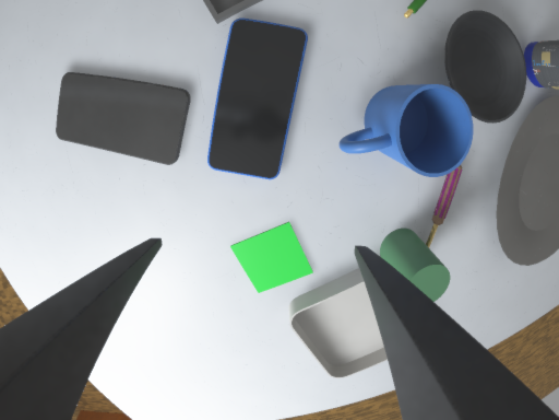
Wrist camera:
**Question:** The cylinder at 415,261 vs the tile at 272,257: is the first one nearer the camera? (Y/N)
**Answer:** Y

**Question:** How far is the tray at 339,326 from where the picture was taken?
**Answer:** ~358 mm

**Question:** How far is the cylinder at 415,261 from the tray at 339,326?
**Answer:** ~159 mm

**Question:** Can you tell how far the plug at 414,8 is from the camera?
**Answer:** ~212 mm

